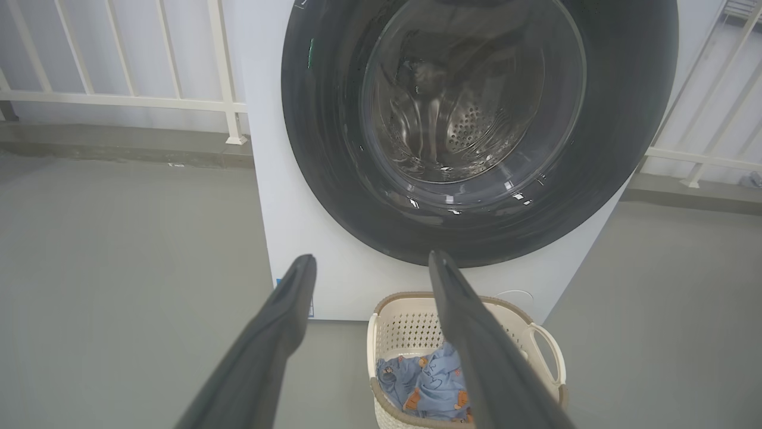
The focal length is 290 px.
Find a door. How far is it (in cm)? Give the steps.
Position in the image: (321, 149)
Endpoints: (287, 134), (655, 134)
Span in the image = 655 - 287 = 368 px
True span ≈ 48.6 cm
Depth = focal length · true span / span in the image = 290 · 48.6 / 368 = 38.3 cm
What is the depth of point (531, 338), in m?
0.514
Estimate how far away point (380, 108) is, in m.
0.416
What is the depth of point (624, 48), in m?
0.328
